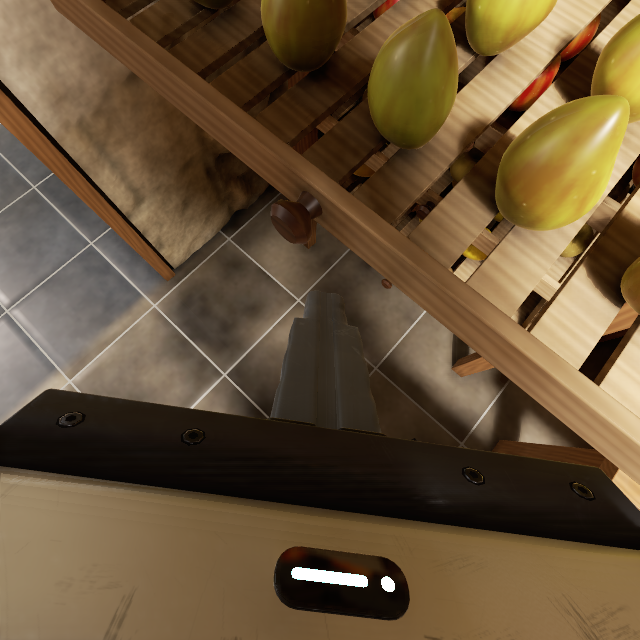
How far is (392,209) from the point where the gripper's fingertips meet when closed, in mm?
94

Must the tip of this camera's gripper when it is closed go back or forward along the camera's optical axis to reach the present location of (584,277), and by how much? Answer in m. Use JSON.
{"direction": "forward", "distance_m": 0.023}

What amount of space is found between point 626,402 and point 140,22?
1.502 feet

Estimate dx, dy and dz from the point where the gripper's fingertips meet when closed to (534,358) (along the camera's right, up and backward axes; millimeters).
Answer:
(109, -25, 31)

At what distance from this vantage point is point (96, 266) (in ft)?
3.745

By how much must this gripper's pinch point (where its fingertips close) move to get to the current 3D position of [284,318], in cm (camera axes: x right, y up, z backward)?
(-11.5, -0.1, -89.4)

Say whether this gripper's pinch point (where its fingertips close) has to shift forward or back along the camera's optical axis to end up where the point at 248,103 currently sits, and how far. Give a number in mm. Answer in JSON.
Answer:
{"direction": "forward", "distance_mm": 61}

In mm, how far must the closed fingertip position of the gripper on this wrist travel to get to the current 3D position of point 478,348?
97

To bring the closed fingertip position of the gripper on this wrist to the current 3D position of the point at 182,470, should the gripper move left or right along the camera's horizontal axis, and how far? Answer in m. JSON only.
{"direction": "left", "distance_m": 0.026}

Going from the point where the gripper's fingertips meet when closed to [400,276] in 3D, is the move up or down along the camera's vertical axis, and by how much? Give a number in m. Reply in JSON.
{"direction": "up", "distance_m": 0.021}

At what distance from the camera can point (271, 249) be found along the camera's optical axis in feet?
3.837

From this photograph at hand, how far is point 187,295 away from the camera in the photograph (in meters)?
1.118

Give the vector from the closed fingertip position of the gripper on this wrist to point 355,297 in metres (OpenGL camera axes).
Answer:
(0.114, 0.068, -0.918)

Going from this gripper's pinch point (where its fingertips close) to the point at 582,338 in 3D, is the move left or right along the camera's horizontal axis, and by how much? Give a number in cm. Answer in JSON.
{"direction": "right", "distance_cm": 16.5}

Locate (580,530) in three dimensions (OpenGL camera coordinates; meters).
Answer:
(0.049, -0.039, -0.064)

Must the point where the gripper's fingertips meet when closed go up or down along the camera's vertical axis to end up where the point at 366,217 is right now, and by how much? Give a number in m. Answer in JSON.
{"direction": "up", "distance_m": 0.053}

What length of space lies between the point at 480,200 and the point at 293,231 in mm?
140

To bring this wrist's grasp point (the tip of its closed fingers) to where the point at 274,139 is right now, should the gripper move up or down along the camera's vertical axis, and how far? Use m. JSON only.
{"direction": "up", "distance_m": 0.106}

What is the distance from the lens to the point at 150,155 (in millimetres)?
792

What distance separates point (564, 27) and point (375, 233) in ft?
0.944
